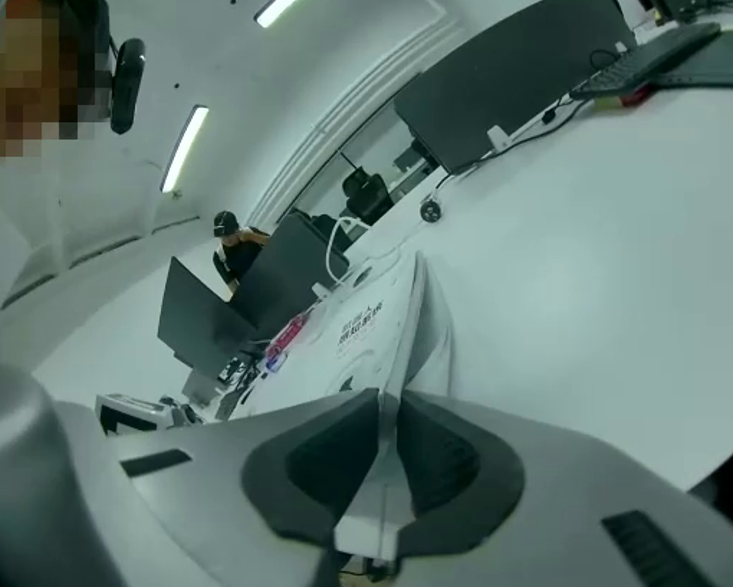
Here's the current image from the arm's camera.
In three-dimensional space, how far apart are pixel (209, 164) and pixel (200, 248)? 1.41 meters
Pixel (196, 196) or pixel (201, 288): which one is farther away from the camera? pixel (196, 196)
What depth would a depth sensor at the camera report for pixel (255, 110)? 2.46 meters
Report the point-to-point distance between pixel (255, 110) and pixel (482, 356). 3.96 meters
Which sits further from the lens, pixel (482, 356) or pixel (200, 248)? pixel (200, 248)
